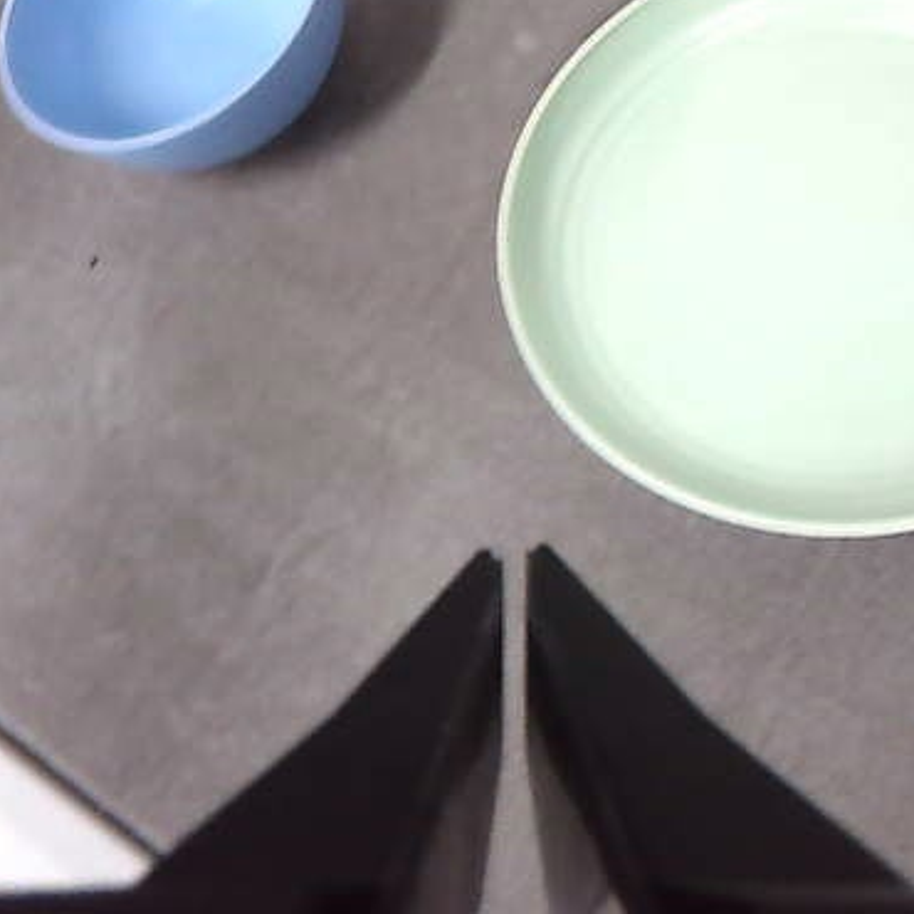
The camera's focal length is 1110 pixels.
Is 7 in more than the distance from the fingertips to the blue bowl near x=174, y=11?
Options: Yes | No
No
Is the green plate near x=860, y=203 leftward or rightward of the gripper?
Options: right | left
right
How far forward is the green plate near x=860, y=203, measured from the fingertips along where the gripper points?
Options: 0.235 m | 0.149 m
0.235 m
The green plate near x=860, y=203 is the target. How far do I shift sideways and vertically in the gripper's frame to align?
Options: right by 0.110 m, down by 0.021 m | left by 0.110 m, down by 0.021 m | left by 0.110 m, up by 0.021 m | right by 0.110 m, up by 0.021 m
right by 0.110 m, down by 0.021 m
